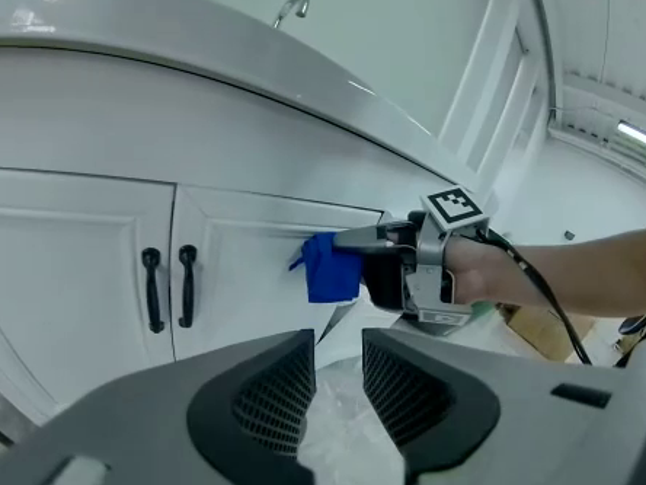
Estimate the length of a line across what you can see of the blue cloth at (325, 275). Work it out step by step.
Physical size ≈ 8.9 cm
Edge pixels: (325, 233), (325, 302)
Size in pixels = 302 − 233 = 69 px
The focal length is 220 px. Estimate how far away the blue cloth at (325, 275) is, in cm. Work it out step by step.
Depth = focal length × physical size ÷ size in pixels = 220 × 8.9 ÷ 69 = 28.4 cm
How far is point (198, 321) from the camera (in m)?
0.250
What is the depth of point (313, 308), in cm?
39.3
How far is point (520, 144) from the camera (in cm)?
237.7
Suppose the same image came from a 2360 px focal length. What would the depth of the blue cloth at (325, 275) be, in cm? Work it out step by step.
Depth = focal length × physical size ÷ size in pixels = 2360 × 8.9 ÷ 69 = 304.4 cm
